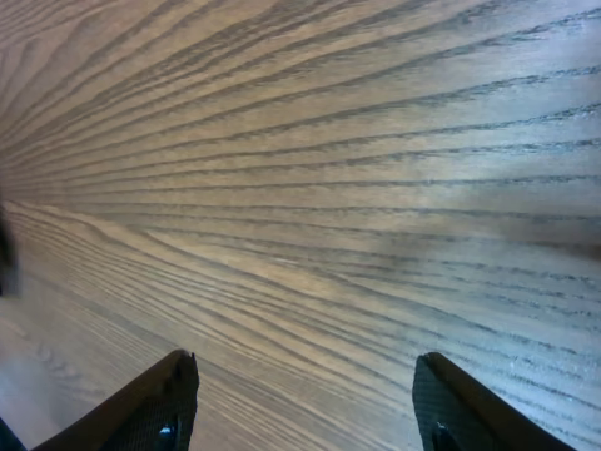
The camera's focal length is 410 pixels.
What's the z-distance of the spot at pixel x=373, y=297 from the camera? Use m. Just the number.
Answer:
0.152
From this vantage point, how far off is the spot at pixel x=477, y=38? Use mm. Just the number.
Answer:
108
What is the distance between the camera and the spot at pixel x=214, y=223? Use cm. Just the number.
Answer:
19.9
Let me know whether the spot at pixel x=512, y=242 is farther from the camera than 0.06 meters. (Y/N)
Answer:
Y.
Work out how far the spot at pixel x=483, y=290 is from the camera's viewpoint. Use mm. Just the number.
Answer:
125
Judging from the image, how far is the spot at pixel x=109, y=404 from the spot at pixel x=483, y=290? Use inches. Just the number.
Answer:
4.2
